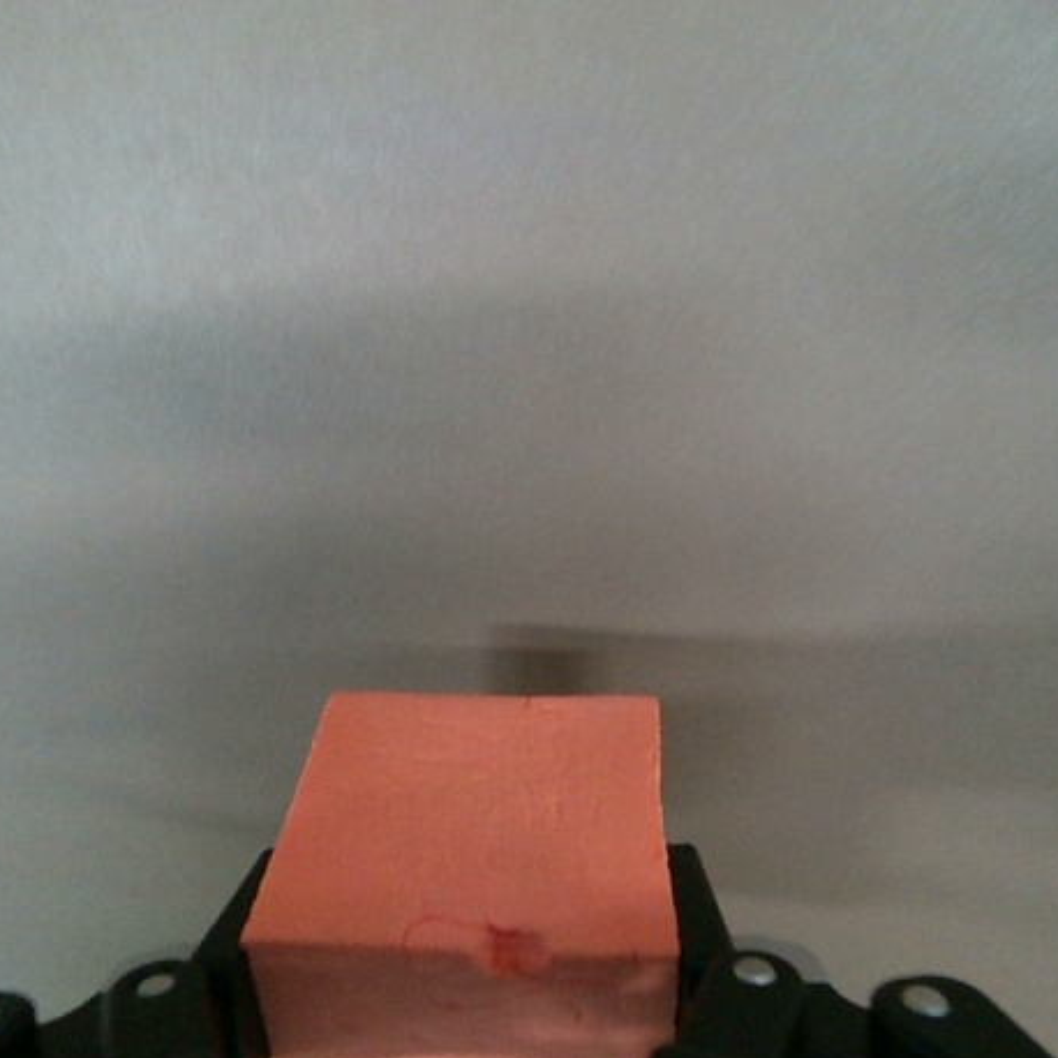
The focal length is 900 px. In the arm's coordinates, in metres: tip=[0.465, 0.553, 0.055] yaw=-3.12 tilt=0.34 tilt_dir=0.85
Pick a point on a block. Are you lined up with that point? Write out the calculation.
Block: at (463, 844)
Going straight down, the gripper lands at: (480, 883)
Gap right in the picture ≈ 0.005 m
Gap up in the picture ≈ 0.025 m
Picture right, in the arm's axes = (cos(yaw), sin(yaw)) = (cos(-3.12), sin(-3.12)) = (-1.000, -0.022)
Picture up, in the arm's axes = (-sin(yaw), cos(yaw)) = (0.022, -1.000)
Move = gap right · picture right + gap up · picture up = 0.005 · (-1.000, -0.022) + 0.025 · (0.022, -1.000) = (-0.004, -0.025) m
Goal = tip + move = (0.465, 0.553) + (-0.004, -0.025) = (0.461, 0.528) m
Length of the move = √((-0.004)² + (-0.025)²) = 0.025 m
Lined up (within 0.02 m)? 0.025 ≥ 0.02, so no
